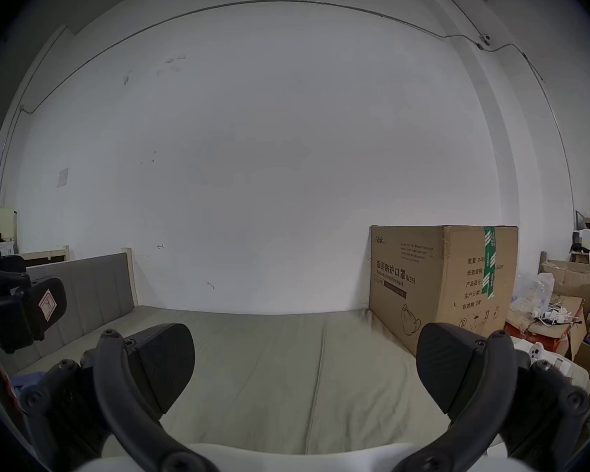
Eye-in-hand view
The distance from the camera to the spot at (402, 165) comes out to 1.090 metres.
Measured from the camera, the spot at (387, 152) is 1.083 metres away.
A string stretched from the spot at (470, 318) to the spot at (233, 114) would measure 1.548 metres.
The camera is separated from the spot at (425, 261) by 0.602 metres.
